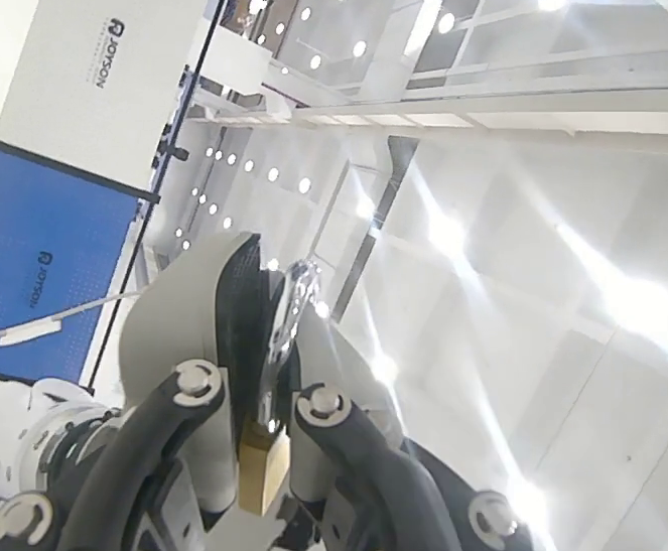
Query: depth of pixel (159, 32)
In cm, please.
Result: Its depth is about 290.0cm.
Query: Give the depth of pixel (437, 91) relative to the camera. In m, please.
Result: Around 6.579m.
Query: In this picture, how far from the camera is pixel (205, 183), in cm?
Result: It's roughly 1005.2cm from the lens.
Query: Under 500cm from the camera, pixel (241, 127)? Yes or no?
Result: No
